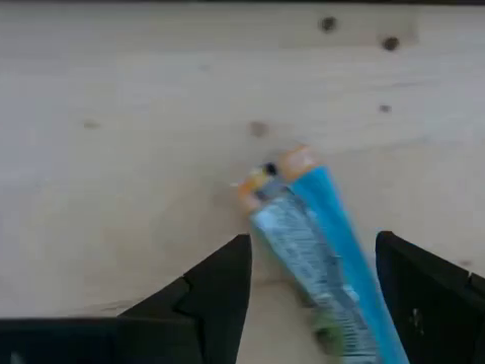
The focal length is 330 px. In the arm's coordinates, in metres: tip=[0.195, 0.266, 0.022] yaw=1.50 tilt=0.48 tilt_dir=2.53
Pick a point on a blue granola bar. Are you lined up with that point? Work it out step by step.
Blue granola bar: at (310, 228)
Spot straight below the gripper: (298, 239)
Gap right in the picture: about 0.004 m
Gap up in the picture: about 0.003 m
Picture right, in the arm's axes = (cos(yaw), sin(yaw)) = (cos(1.50), sin(1.50)) = (0.071, 0.997)
Picture up, in the arm's axes = (-sin(yaw), cos(yaw)) = (-0.997, 0.071)
Move = gap right * picture right + gap up * picture up = 0.004 * (0.071, 0.997) + 0.003 * (-0.997, 0.071) = (-0.003, 0.004) m
Goal = tip + move = (0.195, 0.266) + (-0.003, 0.004) = (0.192, 0.270) m
Distance to move = sqrt((-0.003)^2 + 0.004^2) = 0.005 m
Lined up (within 0.02 m)? 0.005 < 0.02, so yes
